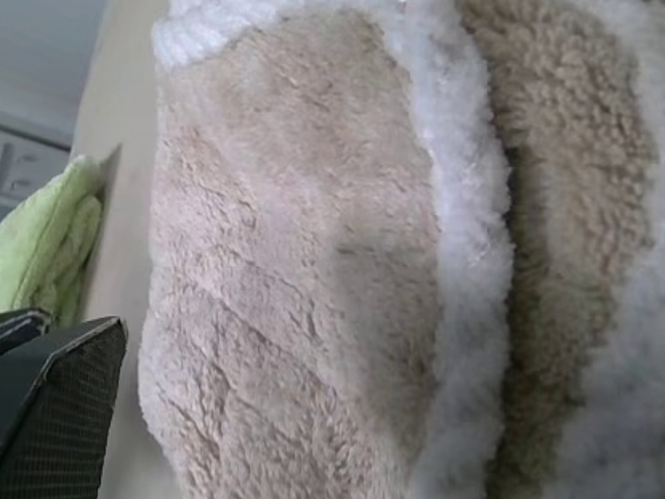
Work out how far the spot at pixel (374,137) is from the camera's viewpoint. In centimeters, please.
7.3 cm.

Give the depth of the spot at pixel (462,105) relative to the camera. In centimeters, please.
6.4 cm.

Which has the larger distance to the camera, the spot at pixel (45,196) or the spot at pixel (265,148)?
The spot at pixel (45,196).

